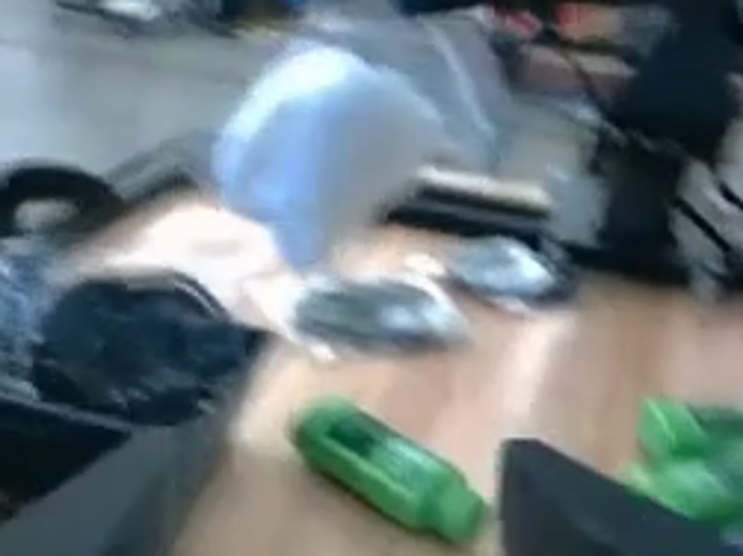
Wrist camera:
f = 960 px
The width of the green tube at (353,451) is 34 mm.
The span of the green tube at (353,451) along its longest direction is 100 mm.
